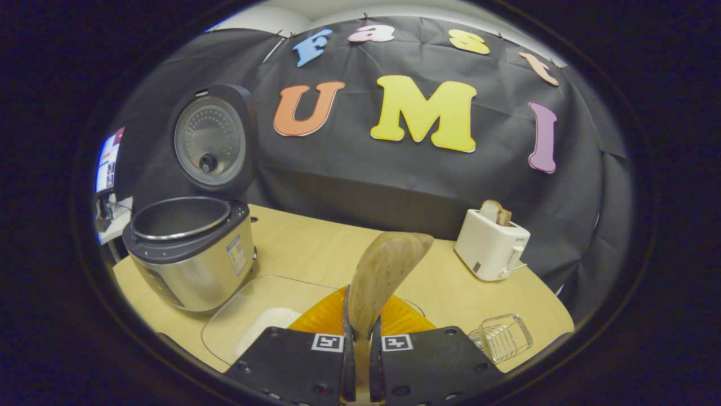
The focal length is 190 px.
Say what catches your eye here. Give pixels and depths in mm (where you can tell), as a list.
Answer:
- wire chopstick holder (502, 337)
- table (315, 248): 462 mm
- white toaster (491, 243): 360 mm
- wooden spoon (384, 274): 87 mm

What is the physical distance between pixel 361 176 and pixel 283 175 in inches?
14.31

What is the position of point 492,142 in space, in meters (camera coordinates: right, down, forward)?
(0.442, -0.288, 0.444)

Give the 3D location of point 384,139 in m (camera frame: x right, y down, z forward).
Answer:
(0.089, -0.313, 0.581)

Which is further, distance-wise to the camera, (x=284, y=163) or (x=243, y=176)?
(x=284, y=163)

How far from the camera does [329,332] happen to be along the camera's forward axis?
0.256 ft

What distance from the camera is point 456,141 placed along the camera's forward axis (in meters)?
0.495

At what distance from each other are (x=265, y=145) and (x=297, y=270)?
28.87 inches

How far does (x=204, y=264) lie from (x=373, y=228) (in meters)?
0.585

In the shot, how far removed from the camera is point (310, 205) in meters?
0.752

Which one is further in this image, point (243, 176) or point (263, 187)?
point (263, 187)

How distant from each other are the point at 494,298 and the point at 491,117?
62.2 cm

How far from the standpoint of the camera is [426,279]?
0.370 m

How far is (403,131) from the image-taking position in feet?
1.808

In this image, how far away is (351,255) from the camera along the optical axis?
445 millimetres

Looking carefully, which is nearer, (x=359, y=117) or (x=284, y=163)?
(x=359, y=117)

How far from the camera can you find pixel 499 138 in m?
0.428

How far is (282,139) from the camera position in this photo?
0.710 metres
